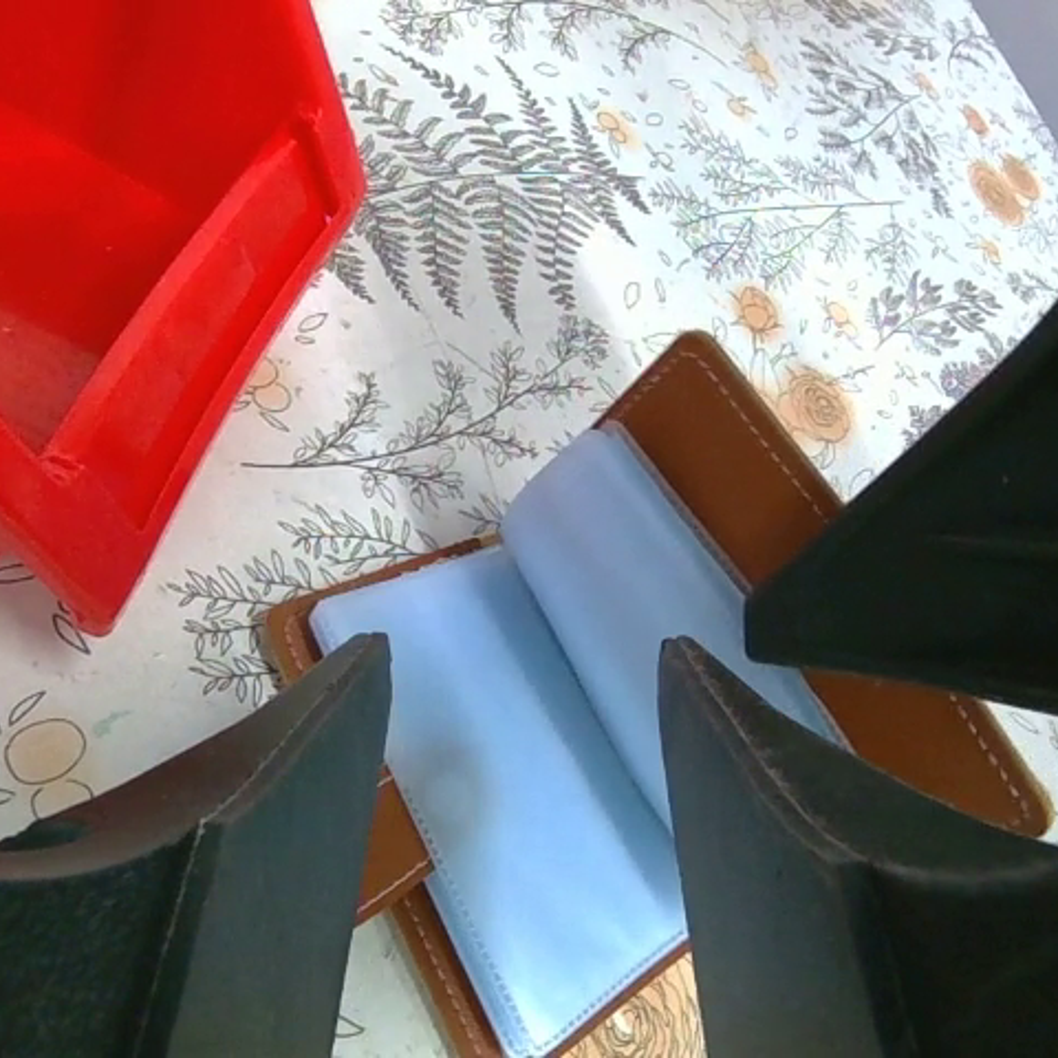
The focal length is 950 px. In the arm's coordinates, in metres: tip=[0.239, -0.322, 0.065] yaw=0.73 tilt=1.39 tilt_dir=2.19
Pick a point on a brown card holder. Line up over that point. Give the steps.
Brown card holder: at (695, 417)
Where the gripper would land: (415, 729)
Gap right in the picture: about 0.027 m
Gap up in the picture: about 0.047 m
Picture right, in the arm's axes = (cos(yaw), sin(yaw)) = (cos(0.73), sin(0.73)) = (0.745, 0.667)
Picture up, in the arm's axes = (-sin(yaw), cos(yaw)) = (-0.667, 0.745)
Move = gap right * picture right + gap up * picture up = 0.027 * (0.745, 0.667) + 0.047 * (-0.667, 0.745) = (-0.011, 0.053) m
Target = tip + move = (0.239, -0.322) + (-0.011, 0.053) = (0.228, -0.269) m
Distance to move = sqrt((-0.011)^2 + 0.053^2) = 0.054 m
Lined up before the move (within 0.02 m)? 0.054 >= 0.02, so no
